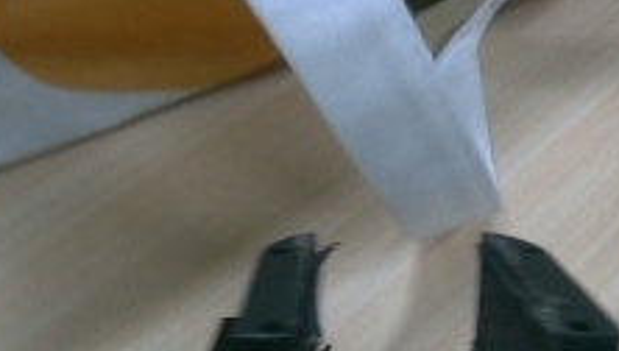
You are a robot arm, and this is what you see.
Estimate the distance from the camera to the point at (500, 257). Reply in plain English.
The point at (500, 257) has a depth from the camera of 91 mm.

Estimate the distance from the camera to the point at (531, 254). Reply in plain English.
The point at (531, 254) has a depth from the camera of 91 mm.

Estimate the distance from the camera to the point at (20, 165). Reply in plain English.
The point at (20, 165) has a depth from the camera of 201 mm.

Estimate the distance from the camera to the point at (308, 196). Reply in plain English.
The point at (308, 196) has a depth from the camera of 186 mm.

